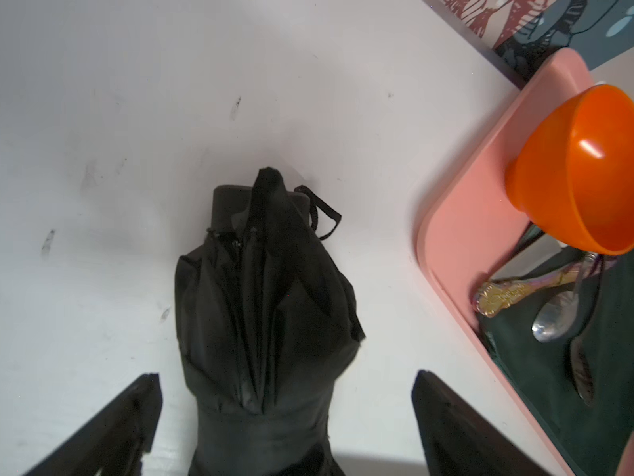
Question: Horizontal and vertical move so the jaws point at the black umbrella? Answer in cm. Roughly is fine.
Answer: left 1 / up 1

